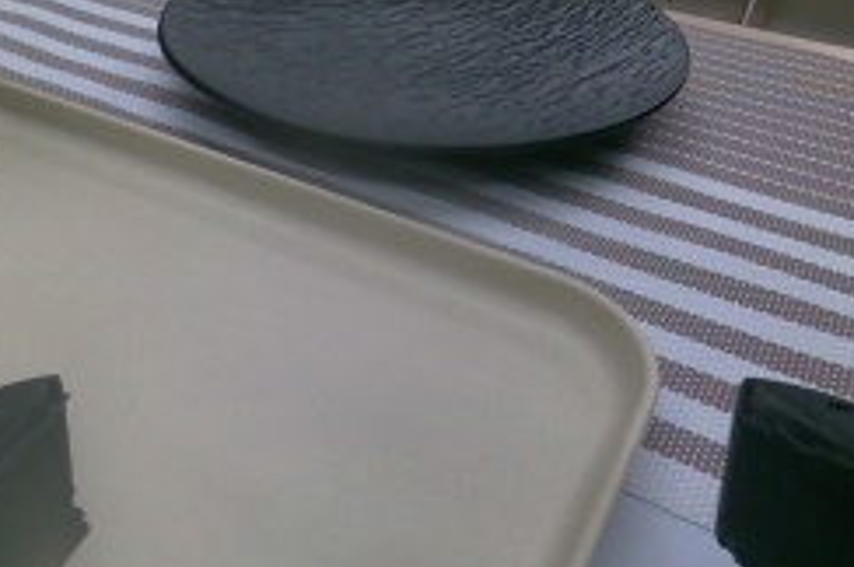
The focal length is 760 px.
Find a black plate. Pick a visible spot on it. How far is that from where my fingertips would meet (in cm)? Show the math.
Where the fingertips would meet: at (384, 404), depth ≈ 11.2 cm
Black plate: at (404, 47), depth ≈ 31.8 cm
Forward = object depth − fingertip depth = 31.8 − 11.2 = 20.6 cm
Right of the fingertips ≈ 2.5 cm
Down from the fingertips ≈ -13.8 cm
Distance = √(forward² + right² + down²) = √(20.6² + 2.5² + (-13.8)²) = 24.9 cm
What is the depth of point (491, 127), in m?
0.264
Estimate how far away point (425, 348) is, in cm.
19.5
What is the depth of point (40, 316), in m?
0.203
